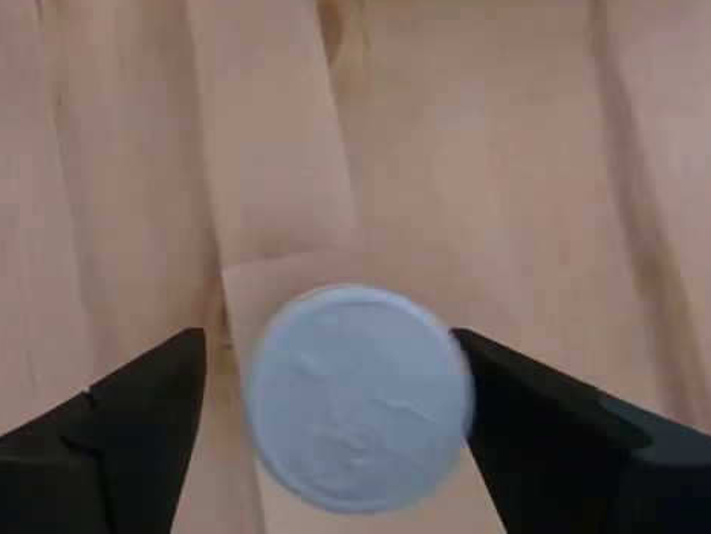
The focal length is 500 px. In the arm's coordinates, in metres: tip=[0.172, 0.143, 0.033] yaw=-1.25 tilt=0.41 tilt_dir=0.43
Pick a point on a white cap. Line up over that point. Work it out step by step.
White cap: pixel (358, 390)
Where the gripper would land: (334, 349)
Gap right in the image ≈ 0.002 m
Gap up in the image ≈ -0.003 m
Image right, in the arm's axes = (cos(yaw), sin(yaw)) = (cos(-1.25), sin(-1.25)) = (0.315, -0.949)
Image up, in the arm's axes = (-sin(yaw), cos(yaw)) = (0.949, 0.315)
Move = gap right · image right + gap up · image up = 0.002 · (0.315, -0.949) + (-0.003) · (0.949, 0.315) = (-0.002, -0.003) m
Target = tip + move = (0.172, 0.143) + (-0.002, -0.003) = (0.170, 0.140) m
Distance to move = √((-0.002)² + (-0.003)²) = 0.004 m
Lined up before the move (within 0.02 m)? 0.004 < 0.02, so yes
